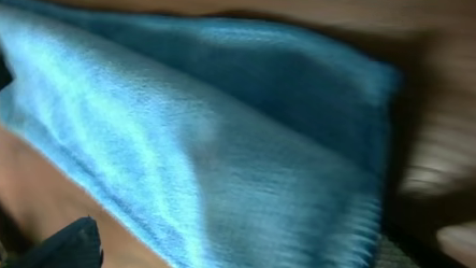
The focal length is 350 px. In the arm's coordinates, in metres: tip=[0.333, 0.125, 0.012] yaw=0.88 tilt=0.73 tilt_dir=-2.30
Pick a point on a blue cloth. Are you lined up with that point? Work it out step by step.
Blue cloth: pixel (207, 117)
Going straight down, the gripper lands at: (228, 243)
Gap right in the picture ≈ -0.018 m
Gap up in the picture ≈ 0.029 m
Picture right, in the arm's axes = (cos(yaw), sin(yaw)) = (cos(0.88), sin(0.88)) = (0.637, 0.771)
Picture up, in the arm's axes = (-sin(yaw), cos(yaw)) = (-0.771, 0.637)
Move = gap right × picture right + gap up × picture up = -0.018 × (0.637, 0.771) + 0.029 × (-0.771, 0.637) = (-0.034, 0.005) m
Target = tip + move = (0.333, 0.125) + (-0.034, 0.005) = (0.299, 0.130) m
Distance to move = √((-0.034)² + 0.005²) = 0.034 m
Lined up (within 0.02 m)? 0.034 ≥ 0.02, so no
